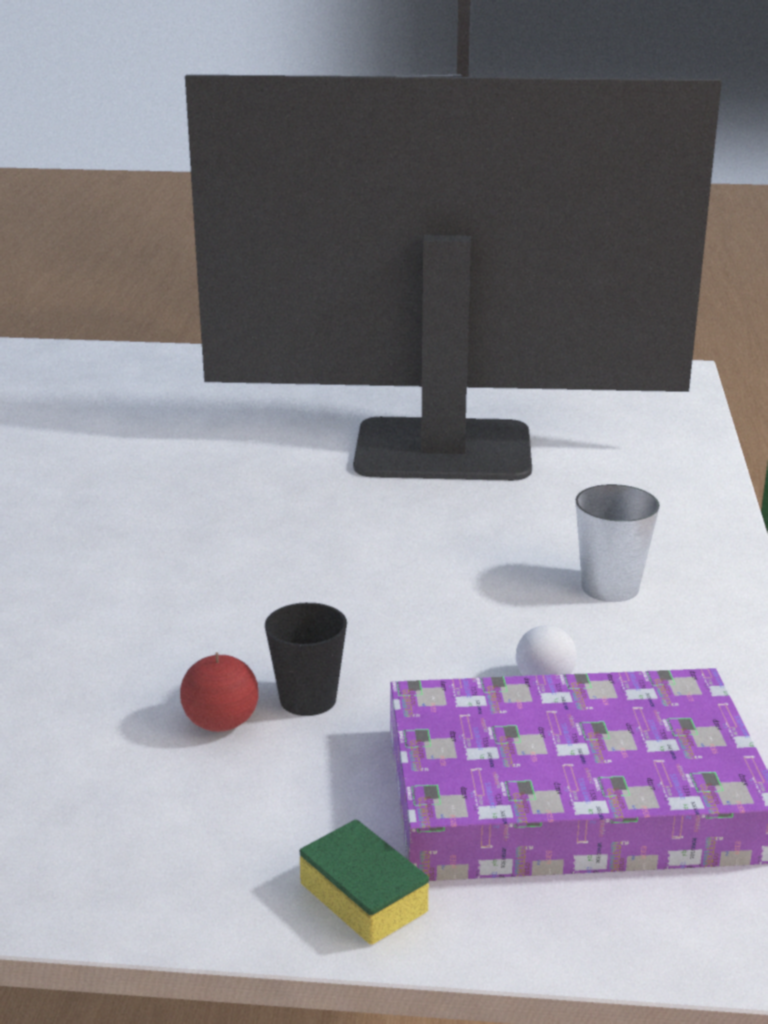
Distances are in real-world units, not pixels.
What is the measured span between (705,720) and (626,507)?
13.66 inches

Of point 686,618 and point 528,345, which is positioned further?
point 528,345

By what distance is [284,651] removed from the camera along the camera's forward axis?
124.3cm

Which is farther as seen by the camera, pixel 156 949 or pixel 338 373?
pixel 338 373

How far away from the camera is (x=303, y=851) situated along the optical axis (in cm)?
106.6

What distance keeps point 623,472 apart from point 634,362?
13.5cm

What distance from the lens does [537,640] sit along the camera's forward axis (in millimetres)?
1296

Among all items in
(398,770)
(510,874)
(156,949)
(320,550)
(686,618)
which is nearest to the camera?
(156,949)

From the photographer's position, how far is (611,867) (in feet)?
3.59

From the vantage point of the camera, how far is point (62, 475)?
1730 millimetres

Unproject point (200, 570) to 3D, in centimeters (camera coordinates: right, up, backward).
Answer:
(-19.7, -6.3, -152.0)

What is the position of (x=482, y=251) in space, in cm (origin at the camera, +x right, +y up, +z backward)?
(11.6, 30.7, -166.9)

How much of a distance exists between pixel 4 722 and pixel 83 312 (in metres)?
3.00

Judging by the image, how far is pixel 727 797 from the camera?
3.584 feet

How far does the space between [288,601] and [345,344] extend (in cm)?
40.5

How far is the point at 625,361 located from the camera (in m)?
1.72

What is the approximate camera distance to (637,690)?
1222mm
